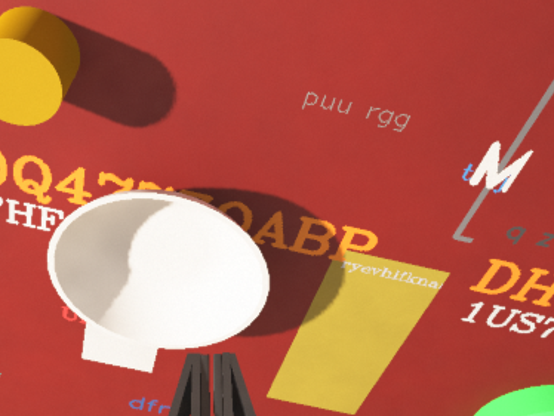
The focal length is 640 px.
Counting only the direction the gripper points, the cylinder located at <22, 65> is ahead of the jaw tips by 13.3 cm.
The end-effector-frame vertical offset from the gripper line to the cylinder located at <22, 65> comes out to 2.6 cm up.
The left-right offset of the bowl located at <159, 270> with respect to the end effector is 2.6 cm left.
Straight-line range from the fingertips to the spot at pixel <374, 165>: 17.6 cm.
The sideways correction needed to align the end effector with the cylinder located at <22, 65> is 6.8 cm left.
